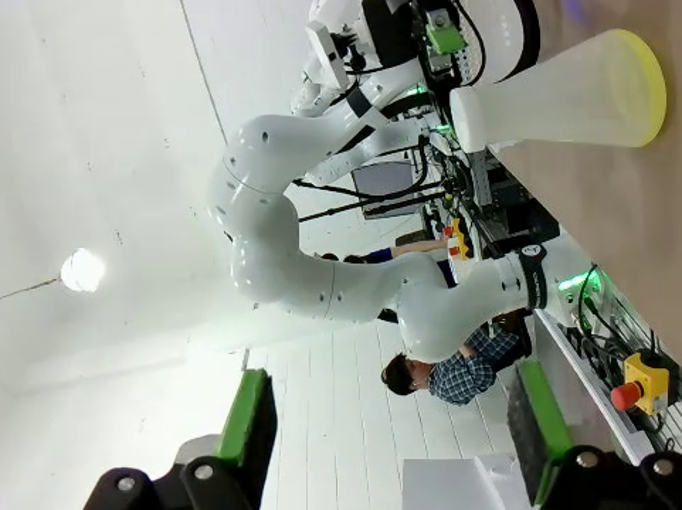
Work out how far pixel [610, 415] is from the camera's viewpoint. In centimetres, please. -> About 82.7 cm
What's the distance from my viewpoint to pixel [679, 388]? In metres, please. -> About 0.645 m
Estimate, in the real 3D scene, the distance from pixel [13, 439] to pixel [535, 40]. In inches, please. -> About 169.2 in
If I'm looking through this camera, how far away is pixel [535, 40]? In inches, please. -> About 21.2 in
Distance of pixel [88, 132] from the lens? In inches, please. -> About 159.9 in
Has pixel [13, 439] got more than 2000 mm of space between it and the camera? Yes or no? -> Yes
